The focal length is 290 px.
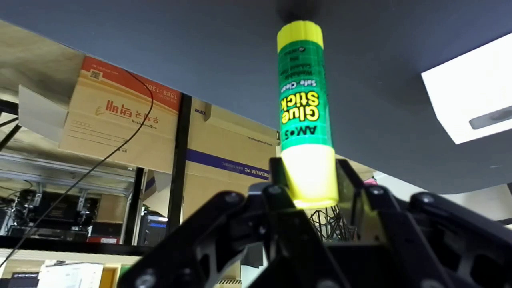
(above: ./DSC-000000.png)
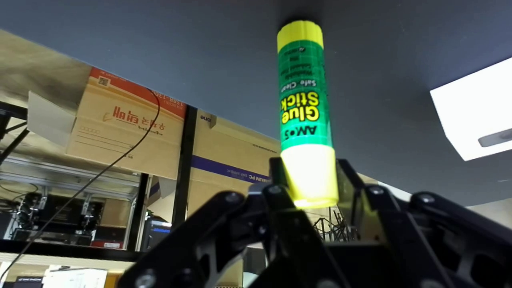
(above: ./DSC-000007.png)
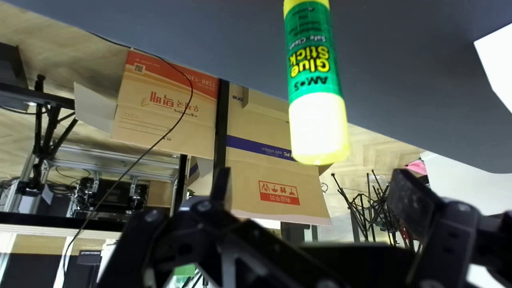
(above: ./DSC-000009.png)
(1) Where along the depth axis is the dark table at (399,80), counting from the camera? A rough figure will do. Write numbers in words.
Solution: eleven inches
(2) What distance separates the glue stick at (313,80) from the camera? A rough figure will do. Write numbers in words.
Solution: six inches
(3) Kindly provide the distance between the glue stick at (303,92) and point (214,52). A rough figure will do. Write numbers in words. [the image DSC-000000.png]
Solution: four inches
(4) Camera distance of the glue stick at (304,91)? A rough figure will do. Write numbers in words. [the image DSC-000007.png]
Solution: seven inches
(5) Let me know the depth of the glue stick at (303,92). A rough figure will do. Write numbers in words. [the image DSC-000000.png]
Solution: seven inches
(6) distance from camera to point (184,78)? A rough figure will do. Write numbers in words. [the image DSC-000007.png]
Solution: nine inches
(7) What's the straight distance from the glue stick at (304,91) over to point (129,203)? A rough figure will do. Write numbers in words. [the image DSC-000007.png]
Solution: one hundred nineteen inches
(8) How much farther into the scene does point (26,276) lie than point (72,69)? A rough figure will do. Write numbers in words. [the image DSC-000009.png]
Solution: twenty-one inches
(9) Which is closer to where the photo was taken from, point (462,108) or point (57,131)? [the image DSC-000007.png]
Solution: point (462,108)
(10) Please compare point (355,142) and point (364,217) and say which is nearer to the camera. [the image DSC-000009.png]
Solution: point (355,142)
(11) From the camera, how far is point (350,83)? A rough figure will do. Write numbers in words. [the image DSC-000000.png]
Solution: ten inches
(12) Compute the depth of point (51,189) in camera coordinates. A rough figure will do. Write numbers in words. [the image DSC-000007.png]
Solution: ninety-eight inches
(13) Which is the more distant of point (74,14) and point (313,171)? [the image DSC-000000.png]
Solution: point (74,14)
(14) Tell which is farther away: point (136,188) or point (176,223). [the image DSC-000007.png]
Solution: point (136,188)
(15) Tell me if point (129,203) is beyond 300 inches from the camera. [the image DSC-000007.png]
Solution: no
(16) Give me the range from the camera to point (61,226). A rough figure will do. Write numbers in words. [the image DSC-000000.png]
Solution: one hundred six inches
